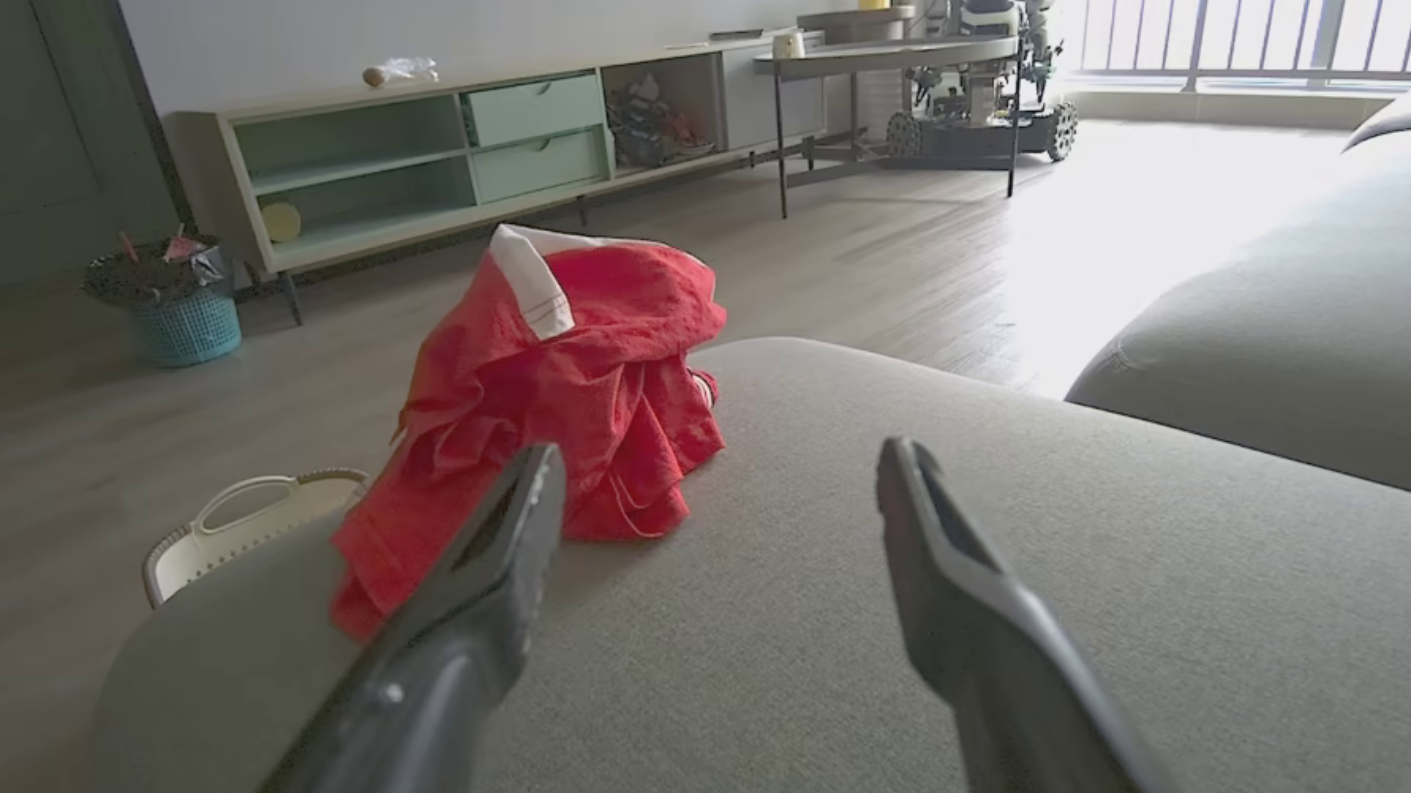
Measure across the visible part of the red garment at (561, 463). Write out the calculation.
Real span ~ 14.8 cm
Endpoints: (410, 394), (681, 519)
Span in pixels = sqrt((681 - 410)**2 + (519 - 394)**2) = 298 px
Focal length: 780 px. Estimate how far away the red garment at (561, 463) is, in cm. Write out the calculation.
Distance from the camera = focal length * real span / span in pixels = 780 * 14.8 / 298 = 38.7 cm
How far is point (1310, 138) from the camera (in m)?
2.848
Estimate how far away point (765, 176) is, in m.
3.016
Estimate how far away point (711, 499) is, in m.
0.392
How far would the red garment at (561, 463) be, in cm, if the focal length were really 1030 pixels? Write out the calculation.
Distance from the camera = focal length * real span / span in pixels = 1030 * 14.8 / 298 = 51.2 cm
